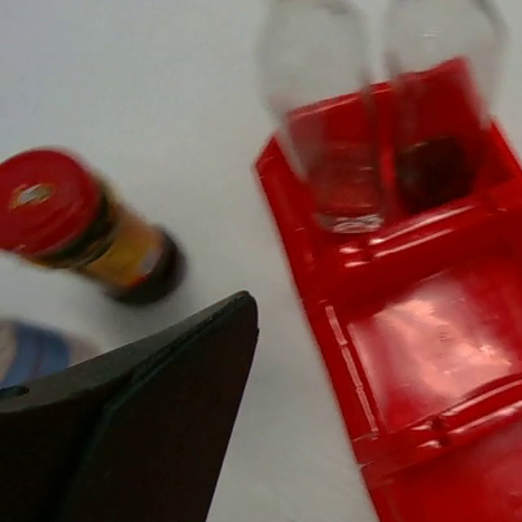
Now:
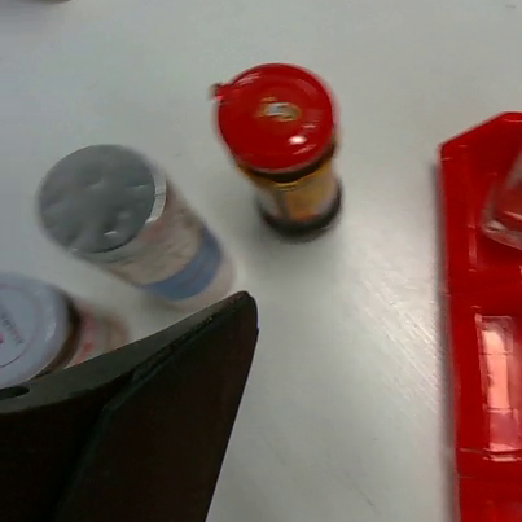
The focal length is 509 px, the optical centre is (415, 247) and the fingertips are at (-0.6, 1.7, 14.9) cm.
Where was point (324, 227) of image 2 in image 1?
[171, 279]
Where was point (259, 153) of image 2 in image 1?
[26, 240]
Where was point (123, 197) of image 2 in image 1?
out of view
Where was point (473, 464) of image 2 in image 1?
[367, 449]
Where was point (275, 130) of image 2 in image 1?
[35, 213]
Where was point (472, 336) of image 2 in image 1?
[329, 330]
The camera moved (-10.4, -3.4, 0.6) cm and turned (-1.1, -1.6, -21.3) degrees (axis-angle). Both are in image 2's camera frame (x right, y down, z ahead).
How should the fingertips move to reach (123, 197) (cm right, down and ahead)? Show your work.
In image 1: out of view, so can't triangulate
Estimated depth ≈ 23.9 cm
Right of the camera ≈ -13.9 cm
Down from the camera ≈ -2.4 cm
From the fingertips = (right, down, depth) - fingertips = (-13.9, -2.4, 23.9) - (-0.6, 1.7, 14.9) = (-13.3, -4.1, 9.0) cm
Between the fingers? no
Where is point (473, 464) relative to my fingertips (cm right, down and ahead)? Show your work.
In image 1: (367, 449)
Lens distortion: small
Corrected for the turn = (367, 449) rotated by (1.1, 1.6, 21.3) degrees = (314, 409)
Parallax in x = 314 - 473 = -159 px
Pixels from centre = 314 - 415 = -101 px
Depth = (focal length × move right - pixels from centre × move ahead) / parallax = (509 × (-10.4) - (-101) × 0.6) / (-159) = (-5293.6 - (-60.6)) / (-159) = -5233 / (-159) = 32.9 cm
Right of the camera = (x - centre x) × depth / focal length = (473 - 415) × 32.9 / 509 = 3.7 cm
Down from the camera = (y - centre y) × depth / focal length = (464 - 247) × 32.9 / 509 = 14.0 cm
From the fingertips = (right, down, depth) - fingertips = (3.7, 14.0, 32.9) - (-0.6, 1.7, 14.9) = (4.3, 12.3, 18.0) cm
Between the fingers? no
